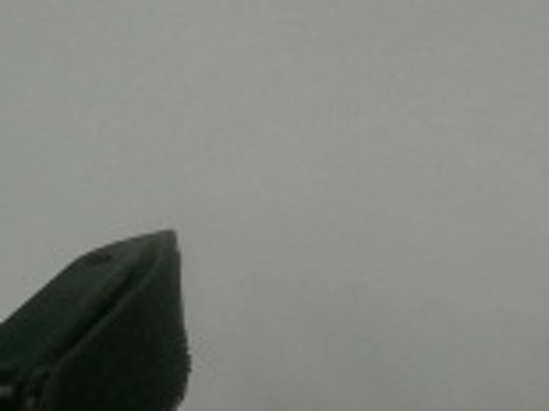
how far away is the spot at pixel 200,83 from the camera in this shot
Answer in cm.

Approximately 24 cm.

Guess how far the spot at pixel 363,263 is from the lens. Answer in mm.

193 mm from the camera.

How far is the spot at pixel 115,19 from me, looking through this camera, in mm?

Roughly 271 mm.

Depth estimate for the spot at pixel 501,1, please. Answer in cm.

The depth is 26 cm.

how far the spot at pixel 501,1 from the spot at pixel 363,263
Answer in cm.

Around 12 cm, point to point.

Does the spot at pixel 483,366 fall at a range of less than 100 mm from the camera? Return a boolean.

false

